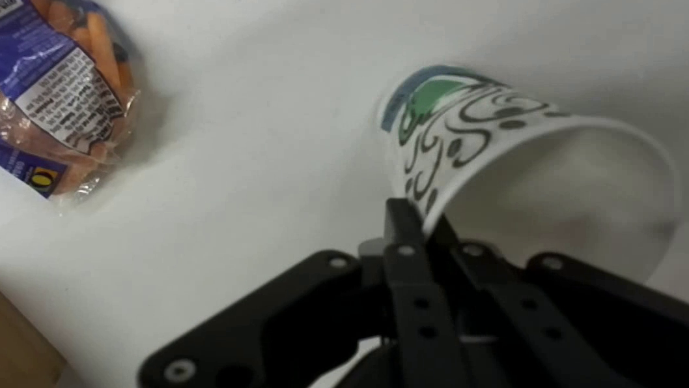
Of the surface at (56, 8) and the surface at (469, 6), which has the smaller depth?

the surface at (56, 8)

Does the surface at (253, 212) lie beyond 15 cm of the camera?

yep

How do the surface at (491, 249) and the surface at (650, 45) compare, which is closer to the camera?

the surface at (491, 249)

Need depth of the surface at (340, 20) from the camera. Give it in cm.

about 23.2 cm

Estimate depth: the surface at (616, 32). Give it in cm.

about 25.1 cm

